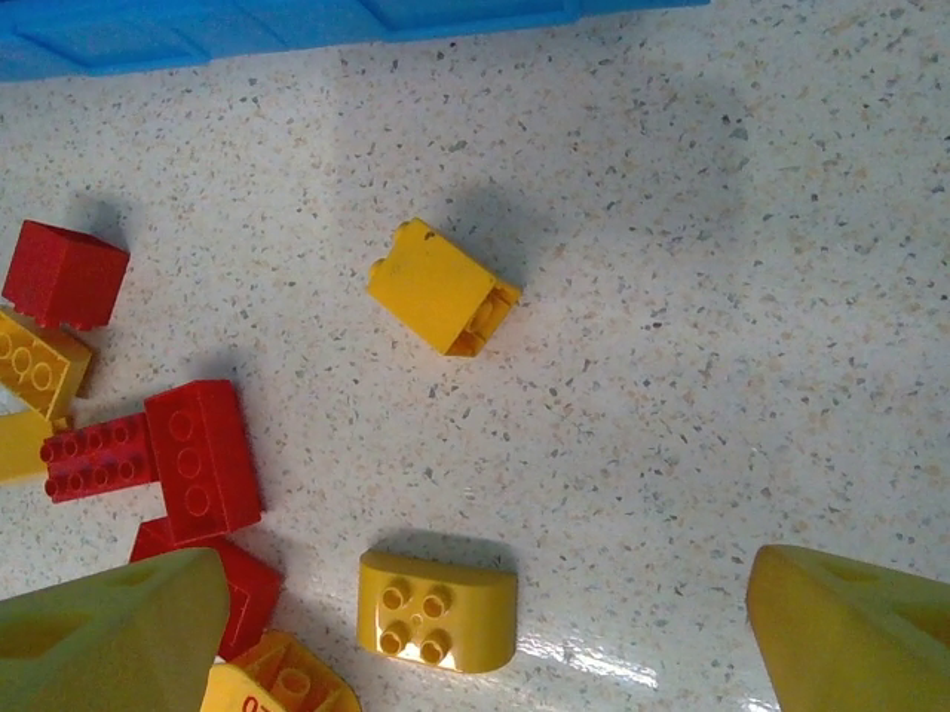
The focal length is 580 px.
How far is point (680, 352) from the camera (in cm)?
19.8
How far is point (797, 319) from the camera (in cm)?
18.7
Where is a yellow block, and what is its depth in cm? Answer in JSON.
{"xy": [443, 287], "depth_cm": 19.4}
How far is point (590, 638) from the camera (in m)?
0.207
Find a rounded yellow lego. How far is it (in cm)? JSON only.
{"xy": [437, 608], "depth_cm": 20.5}
